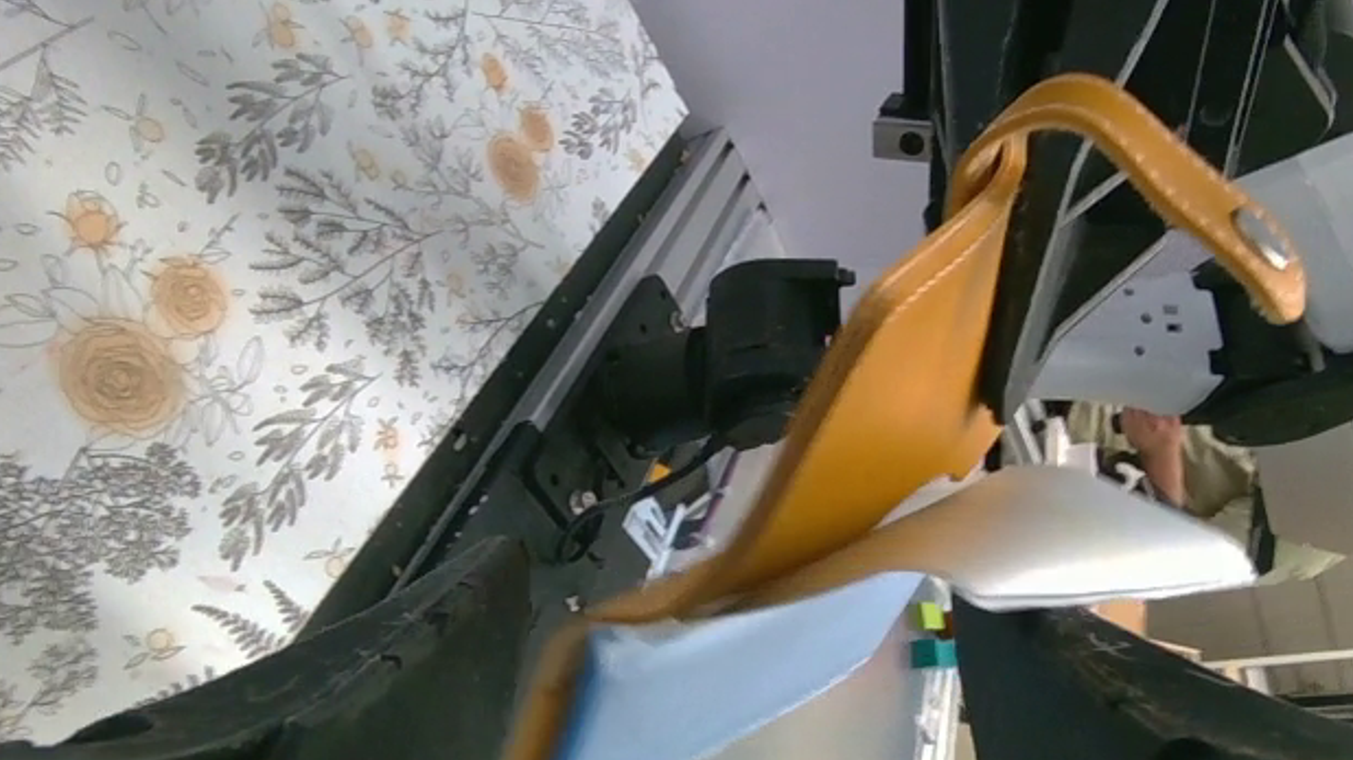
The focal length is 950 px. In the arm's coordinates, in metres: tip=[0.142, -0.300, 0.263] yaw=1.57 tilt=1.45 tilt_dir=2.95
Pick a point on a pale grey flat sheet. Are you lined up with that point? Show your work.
Pale grey flat sheet: pixel (1084, 539)
Spot straight below the gripper: (732, 557)
Offset right in the image ≈ -0.005 m (as if seen from straight overhead; perspective puts the point's pixel right of the landing spot)
Offset up in the image ≈ -0.009 m
Image right, in the arm's axes = (cos(yaw), sin(yaw)) = (cos(1.57), sin(1.57)) = (0.001, 1.000)
Image up, in the arm's axes = (-sin(yaw), cos(yaw)) = (-1.000, 0.001)
Move = offset right × image right + offset up × image up = -0.005 × (0.001, 1.000) + (-0.009) × (-1.000, 0.001) = (0.009, -0.005) m
Target = tip + move = (0.142, -0.300) + (0.009, -0.005) = (0.151, -0.305) m
Length of the move = √(0.009² + (-0.005)²) = 0.010 m
Lined up (within 0.02 m)? 0.010 < 0.02, so yes
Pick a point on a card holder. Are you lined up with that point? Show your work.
Card holder: pixel (887, 386)
Spot straight below the gripper: (732, 557)
Offset right in the image ≈ -0.022 m (as if seen from straight overhead; perspective puts the point's pixel right of the landing spot)
Offset up in the image ≈ 0.010 m
Image right, in the arm's axes = (cos(yaw), sin(yaw)) = (cos(1.57), sin(1.57)) = (0.001, 1.000)
Image up, in the arm's axes = (-sin(yaw), cos(yaw)) = (-1.000, 0.001)
Move = offset right × image right + offset up × image up = -0.022 × (0.001, 1.000) + 0.010 × (-1.000, 0.001) = (-0.010, -0.022) m
Target = tip + move = (0.142, -0.300) + (-0.010, -0.022) = (0.132, -0.322) m
Length of the move = √((-0.010)² + (-0.022)²) = 0.024 m
Lined up (within 0.02 m)? 0.024 ≥ 0.02, so no
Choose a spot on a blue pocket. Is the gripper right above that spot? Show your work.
Blue pocket: pixel (712, 693)
Spot straight below the gripper: (732, 557)
Offset right in the image ≈ -0.014 m
Offset up in the image ≈ -0.024 m
Image right, in the arm's axes = (cos(yaw), sin(yaw)) = (cos(1.57), sin(1.57)) = (0.001, 1.000)
Image up, in the arm's axes = (-sin(yaw), cos(yaw)) = (-1.000, 0.001)
Move = offset right × image right + offset up × image up = -0.014 × (0.001, 1.000) + (-0.024) × (-1.000, 0.001) = (0.024, -0.014) m
Target = tip + move = (0.142, -0.300) + (0.024, -0.014) = (0.166, -0.314) m
Length of the move = √(0.024² + (-0.014)²) = 0.028 m
Lined up (within 0.02 m)? 0.028 ≥ 0.02, so no
